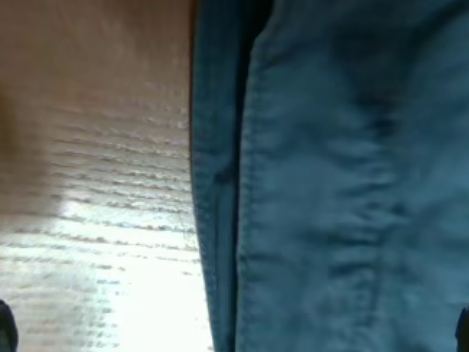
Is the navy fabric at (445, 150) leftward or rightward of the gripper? Right, judging by the image.
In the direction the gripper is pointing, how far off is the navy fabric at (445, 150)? 2.6 inches.
